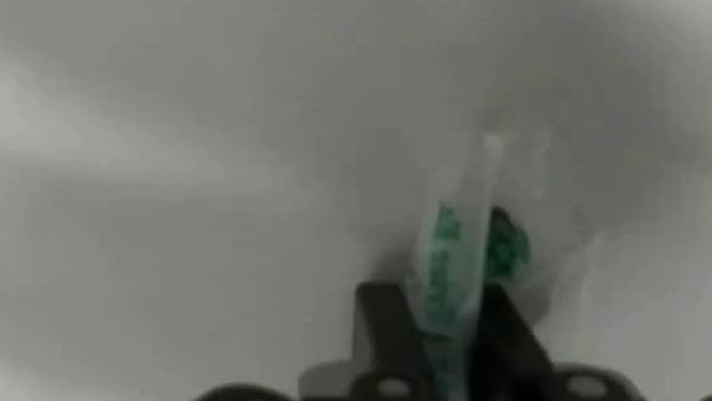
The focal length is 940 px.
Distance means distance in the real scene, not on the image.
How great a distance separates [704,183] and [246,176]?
9.3cm

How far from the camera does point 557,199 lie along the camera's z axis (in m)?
0.192

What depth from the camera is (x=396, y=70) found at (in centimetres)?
18.1

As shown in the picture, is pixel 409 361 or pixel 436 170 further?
pixel 436 170

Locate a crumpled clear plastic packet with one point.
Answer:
[445, 248]

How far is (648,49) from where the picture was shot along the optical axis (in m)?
0.194

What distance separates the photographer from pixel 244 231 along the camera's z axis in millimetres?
177

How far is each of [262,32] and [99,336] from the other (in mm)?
63

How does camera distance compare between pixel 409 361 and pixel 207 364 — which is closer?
pixel 409 361

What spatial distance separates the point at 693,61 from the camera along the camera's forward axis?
0.645 feet

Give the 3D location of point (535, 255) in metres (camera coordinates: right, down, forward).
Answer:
(0.035, 0.011, 0.191)

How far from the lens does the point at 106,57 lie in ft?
0.551

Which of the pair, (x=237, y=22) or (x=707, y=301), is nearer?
(x=237, y=22)

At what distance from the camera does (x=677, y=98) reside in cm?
19.6

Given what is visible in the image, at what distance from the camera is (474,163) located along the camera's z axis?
0.184 metres

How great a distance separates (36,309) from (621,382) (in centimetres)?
10.2

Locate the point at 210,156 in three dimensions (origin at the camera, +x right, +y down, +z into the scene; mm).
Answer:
(-27, -8, 174)

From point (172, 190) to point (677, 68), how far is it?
101mm
